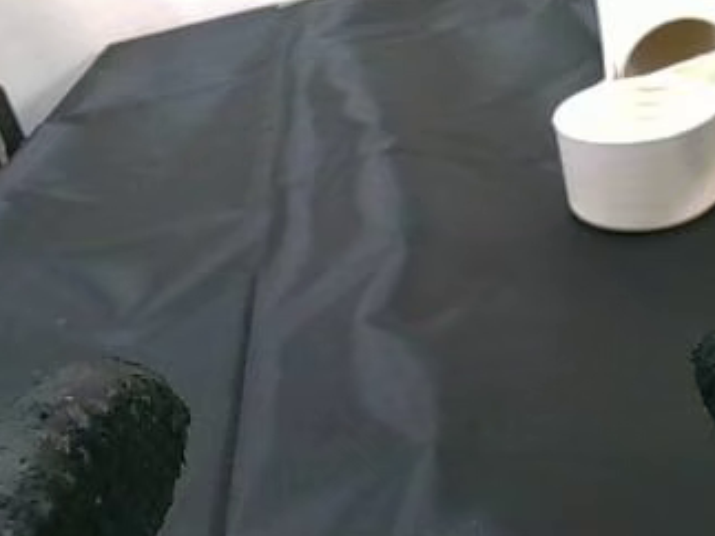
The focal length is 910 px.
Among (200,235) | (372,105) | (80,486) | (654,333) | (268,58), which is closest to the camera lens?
(80,486)

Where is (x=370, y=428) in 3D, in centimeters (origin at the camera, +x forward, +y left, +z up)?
(23.4, -0.4, -4.2)

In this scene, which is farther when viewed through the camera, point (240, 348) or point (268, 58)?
point (268, 58)

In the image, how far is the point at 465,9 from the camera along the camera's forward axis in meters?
0.588

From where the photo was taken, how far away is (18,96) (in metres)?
0.796

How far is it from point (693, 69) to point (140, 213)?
241 millimetres

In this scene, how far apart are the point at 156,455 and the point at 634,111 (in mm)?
231

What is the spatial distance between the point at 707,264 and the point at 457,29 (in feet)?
1.087

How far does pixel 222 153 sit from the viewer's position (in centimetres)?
45.9

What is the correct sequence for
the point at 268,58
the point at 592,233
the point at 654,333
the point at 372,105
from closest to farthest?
1. the point at 654,333
2. the point at 592,233
3. the point at 372,105
4. the point at 268,58

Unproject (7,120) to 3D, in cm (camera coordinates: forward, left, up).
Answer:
(69.1, 26.1, 11.0)

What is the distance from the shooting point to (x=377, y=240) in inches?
12.90

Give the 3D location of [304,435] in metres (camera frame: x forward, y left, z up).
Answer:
(0.238, 0.014, -0.045)

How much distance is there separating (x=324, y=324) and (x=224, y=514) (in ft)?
0.269

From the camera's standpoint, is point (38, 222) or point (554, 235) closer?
point (554, 235)

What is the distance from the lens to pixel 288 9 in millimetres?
719

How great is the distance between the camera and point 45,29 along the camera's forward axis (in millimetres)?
772

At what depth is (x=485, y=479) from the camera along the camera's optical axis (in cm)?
20.7

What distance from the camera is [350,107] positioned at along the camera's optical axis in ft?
1.558

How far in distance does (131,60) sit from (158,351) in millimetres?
448

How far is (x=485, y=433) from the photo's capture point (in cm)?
22.2

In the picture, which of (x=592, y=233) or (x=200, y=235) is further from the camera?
(x=200, y=235)

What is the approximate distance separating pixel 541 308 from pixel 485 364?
2.9 cm
